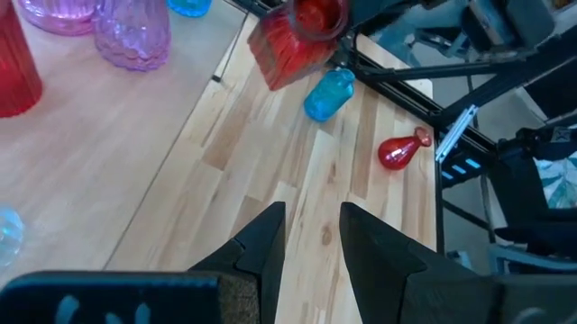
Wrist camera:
### If rows were numbered upward starting from the bottom edge, which of the pink vase at (131,21) or the ribbed red vase at (21,85) would be in a higher-numbered row?
the pink vase

### If you cut the photo in half but wanted to keep the pink vase at (131,21), which half would you keep, right or left?
left

### If the pink vase at (131,21) were turned to face the blue vase at (334,91), would it be facing to the right or left in the photo?
right

### To come at the blue vase at (334,91) from its side facing away from the gripper, should you approach it from its right or left, in the camera's view?
right

### If the gripper must move toward the ribbed red vase at (21,85), should it shift right or left in the camera image?
left

### Would a line sliding down from the top of the photo reach the ribbed red vase at (21,85) before the pink vase at (131,21)?
no

